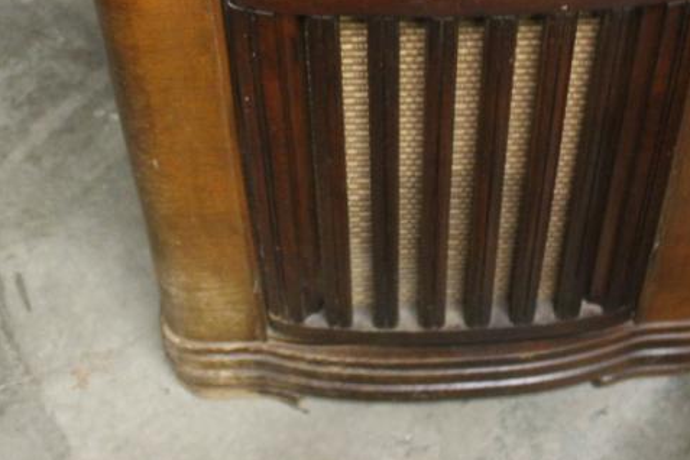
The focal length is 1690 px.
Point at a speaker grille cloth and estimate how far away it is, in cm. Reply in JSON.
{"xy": [457, 155], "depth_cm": 171.3}
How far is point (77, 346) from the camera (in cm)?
202.2
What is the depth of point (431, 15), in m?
1.532
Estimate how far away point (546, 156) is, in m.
1.685
